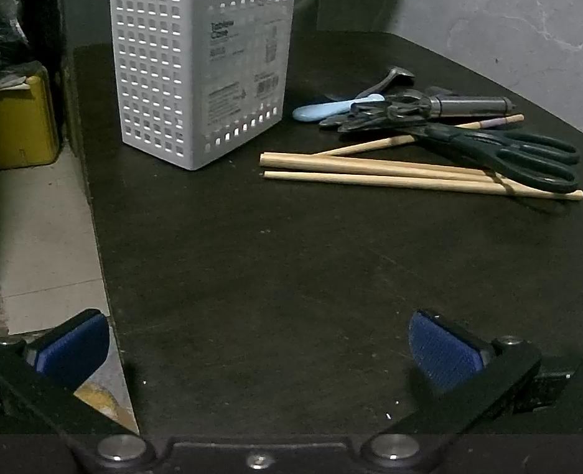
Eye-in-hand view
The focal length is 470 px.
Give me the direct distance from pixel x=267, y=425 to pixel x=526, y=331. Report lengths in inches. 5.2 inches.
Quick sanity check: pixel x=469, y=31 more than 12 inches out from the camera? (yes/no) Yes.
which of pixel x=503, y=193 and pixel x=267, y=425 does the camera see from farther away Pixel x=503, y=193.
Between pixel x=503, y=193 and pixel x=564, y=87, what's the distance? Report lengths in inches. 9.8 inches.
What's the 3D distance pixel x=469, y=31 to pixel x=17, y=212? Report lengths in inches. 55.3 inches.
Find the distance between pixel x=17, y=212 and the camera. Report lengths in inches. 52.9 inches.
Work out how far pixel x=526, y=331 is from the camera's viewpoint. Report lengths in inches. 8.0 inches.
